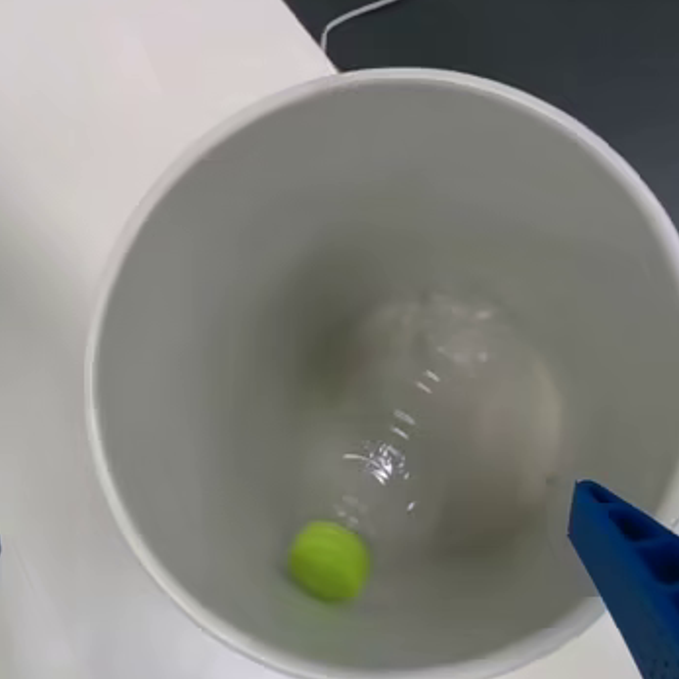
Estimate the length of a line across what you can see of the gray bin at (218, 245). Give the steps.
Actual span: about 20.5 cm
Edge pixels: (200, 621), (597, 137)
Span in the image = sqrt((597 - 200)^2 + (621 - 137)^2) = 626 px
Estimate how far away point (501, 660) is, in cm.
21.9
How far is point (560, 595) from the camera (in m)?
0.241
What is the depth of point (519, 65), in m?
1.336
